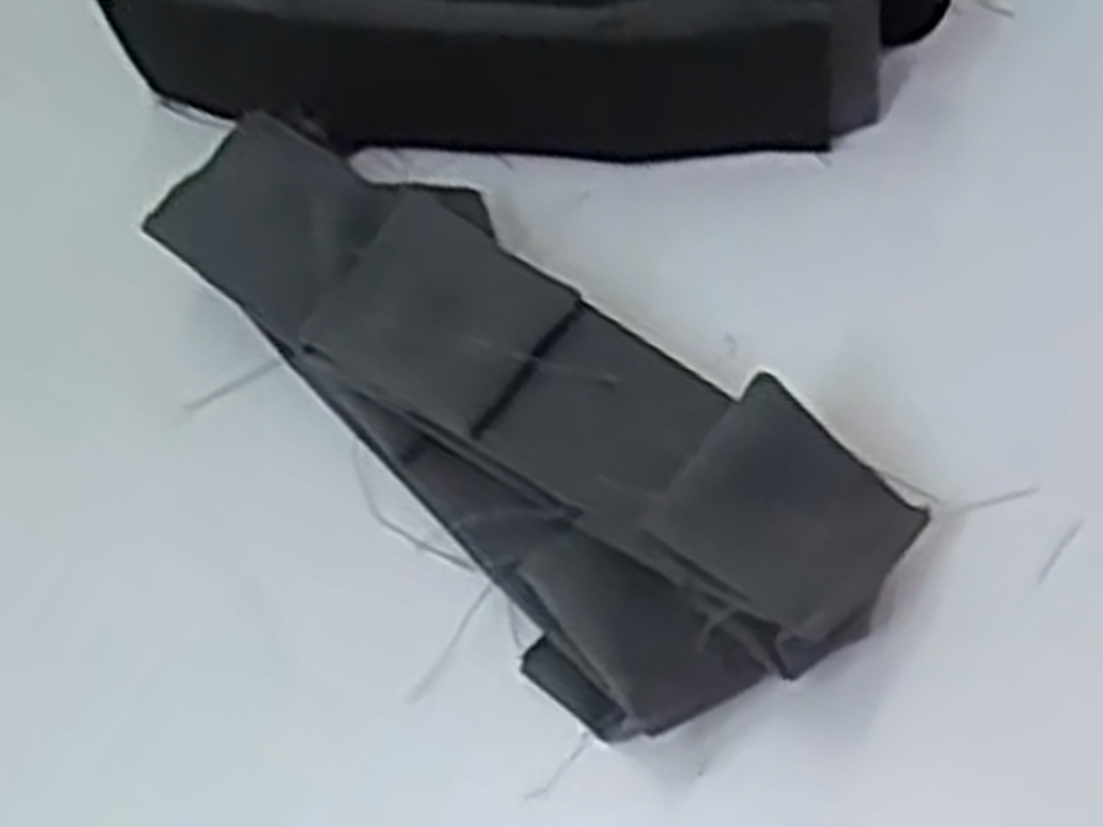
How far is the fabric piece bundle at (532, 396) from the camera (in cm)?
39.8
